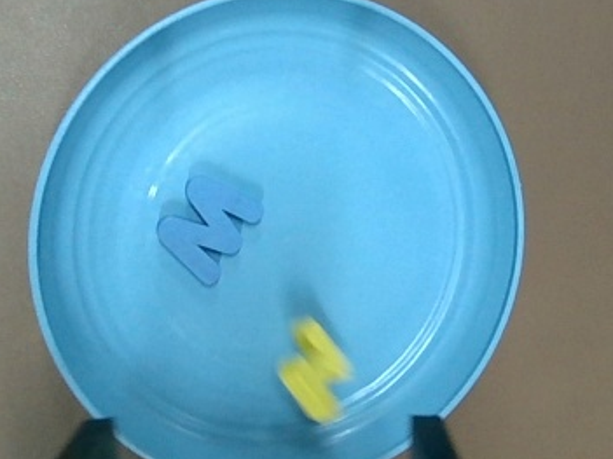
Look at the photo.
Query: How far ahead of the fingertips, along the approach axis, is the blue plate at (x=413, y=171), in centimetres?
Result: 13.8 centimetres
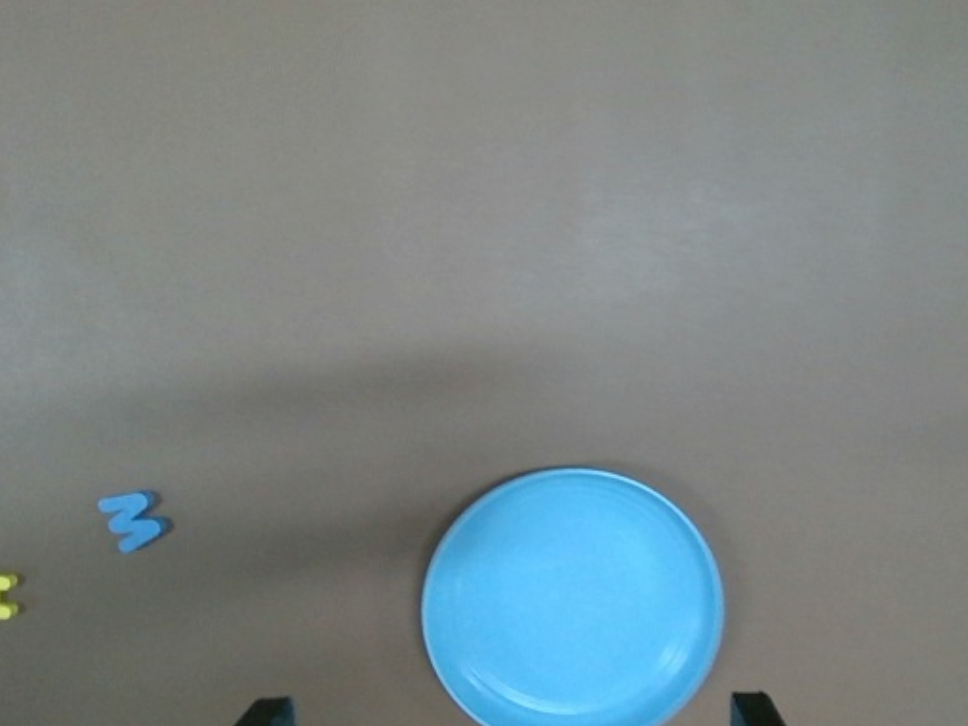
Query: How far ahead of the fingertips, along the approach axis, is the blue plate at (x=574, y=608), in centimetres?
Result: 33.4 centimetres
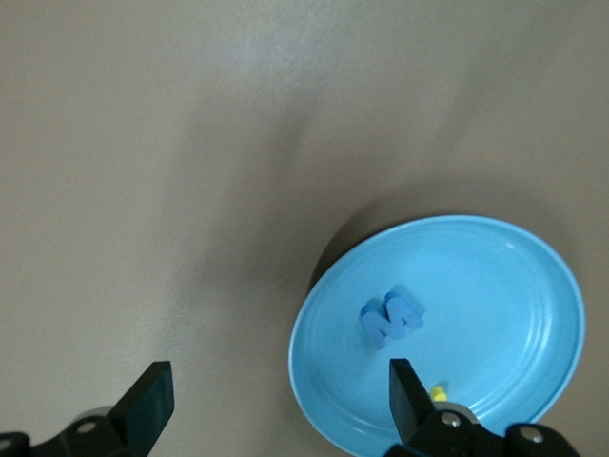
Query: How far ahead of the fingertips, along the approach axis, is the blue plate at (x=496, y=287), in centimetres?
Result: 8.9 centimetres
